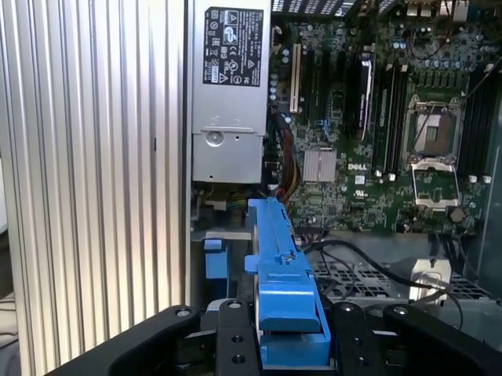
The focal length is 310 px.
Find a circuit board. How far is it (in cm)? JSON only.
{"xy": [377, 188], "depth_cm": 44.2}
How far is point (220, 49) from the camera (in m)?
0.27
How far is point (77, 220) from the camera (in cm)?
46.0
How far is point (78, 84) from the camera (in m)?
0.43
